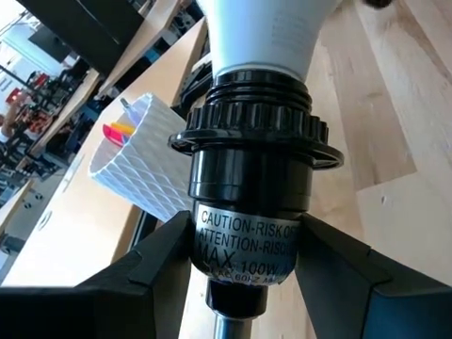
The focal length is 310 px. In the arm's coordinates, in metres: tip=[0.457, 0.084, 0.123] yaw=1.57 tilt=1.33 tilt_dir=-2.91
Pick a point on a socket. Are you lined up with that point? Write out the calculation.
Socket: at (255, 179)
Where the gripper would land if it went straight down: (392, 337)
Gap right in the picture ≈ 0.022 m (as if seen from straight overhead; perspective puts the point's pixel left of the landing spot)
Gap up in the picture ≈ -0.013 m (as if seen from straight overhead; perspective puts the point's pixel above the landing spot)
Picture right, in the arm's axes = (cos(yaw), sin(yaw)) = (cos(1.57), sin(1.57)) = (0.001, 1.000)
Picture up, in the arm's axes = (-sin(yaw), cos(yaw)) = (-1.000, 0.001)
Move = gap right × picture right + gap up × picture up = 0.022 × (0.001, 1.000) + (-0.013) × (-1.000, 0.001) = (0.013, 0.022) m
Target = tip + move = (0.457, 0.084) + (0.013, 0.022) = (0.470, 0.106) m
Distance to move = √(0.013² + 0.022²) = 0.026 m
Lined up (within 0.02 m)? 0.026 ≥ 0.02, so no
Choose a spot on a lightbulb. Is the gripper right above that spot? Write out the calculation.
Lightbulb: at (265, 34)
Where the gripper would land if it went straight down: (392, 337)
Gap right in the picture ≈ 0.044 m (as if seen from straight overhead; perspective puts the point's pixel left of the landing spot)
Gap up in the picture ≈ 0.016 m
Picture right, in the arm's axes = (cos(yaw), sin(yaw)) = (cos(1.57), sin(1.57)) = (0.001, 1.000)
Picture up, in the arm's axes = (-sin(yaw), cos(yaw)) = (-1.000, 0.001)
Move = gap right × picture right + gap up × picture up = 0.044 × (0.001, 1.000) + 0.016 × (-1.000, 0.001) = (-0.016, 0.044) m
Target = tip + move = (0.457, 0.084) + (-0.016, 0.044) = (0.441, 0.128) m
Distance to move = √((-0.016)² + 0.044²) = 0.047 m
Lined up (within 0.02 m)? 0.047 ≥ 0.02, so no
